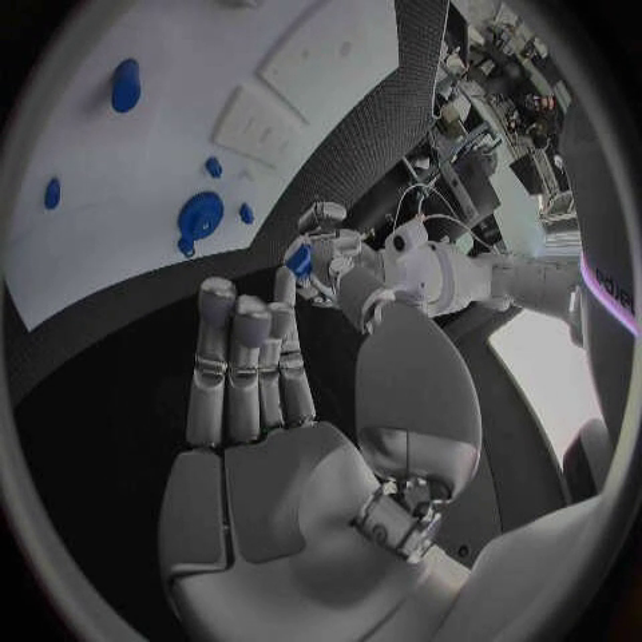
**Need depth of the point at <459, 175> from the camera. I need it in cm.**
72.4

